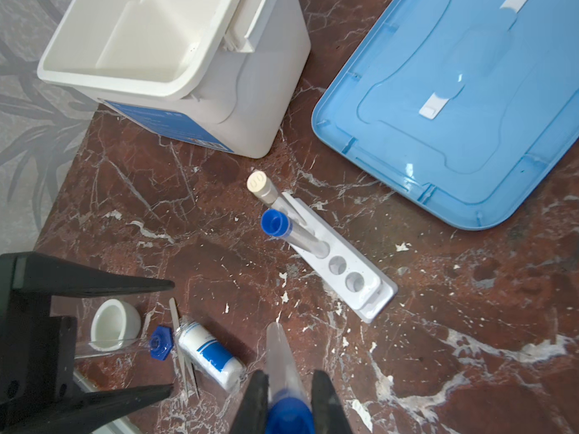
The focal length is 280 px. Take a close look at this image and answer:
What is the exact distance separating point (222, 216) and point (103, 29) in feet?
1.09

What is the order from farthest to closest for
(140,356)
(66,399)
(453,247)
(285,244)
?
(140,356), (285,244), (453,247), (66,399)

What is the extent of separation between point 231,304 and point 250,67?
0.27 meters

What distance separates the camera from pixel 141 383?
1.268 ft

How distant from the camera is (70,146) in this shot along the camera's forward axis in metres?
0.69

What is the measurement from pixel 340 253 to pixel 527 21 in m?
0.31

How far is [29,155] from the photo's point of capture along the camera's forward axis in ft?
2.06

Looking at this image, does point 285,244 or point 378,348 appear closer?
point 378,348

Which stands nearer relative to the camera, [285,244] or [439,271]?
[439,271]

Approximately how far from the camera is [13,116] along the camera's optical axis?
23.32 inches

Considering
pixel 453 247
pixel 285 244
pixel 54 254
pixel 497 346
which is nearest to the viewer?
pixel 497 346

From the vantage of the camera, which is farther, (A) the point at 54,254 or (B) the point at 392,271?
(A) the point at 54,254

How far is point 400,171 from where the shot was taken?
31.5cm

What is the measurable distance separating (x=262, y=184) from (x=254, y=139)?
0.618 feet

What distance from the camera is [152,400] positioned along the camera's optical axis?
0.16 m

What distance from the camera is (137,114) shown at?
408 mm

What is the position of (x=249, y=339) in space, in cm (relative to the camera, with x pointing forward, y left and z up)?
(34.0, 4.9, -13.9)

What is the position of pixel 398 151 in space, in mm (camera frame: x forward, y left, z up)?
(324, -124, 70)

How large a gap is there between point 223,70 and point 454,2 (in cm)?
29.3

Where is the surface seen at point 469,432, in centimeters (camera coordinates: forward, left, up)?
(23.7, -15.2, -17.0)

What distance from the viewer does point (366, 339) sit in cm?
28.8

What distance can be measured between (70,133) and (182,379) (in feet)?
2.10

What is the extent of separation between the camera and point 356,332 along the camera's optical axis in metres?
0.29
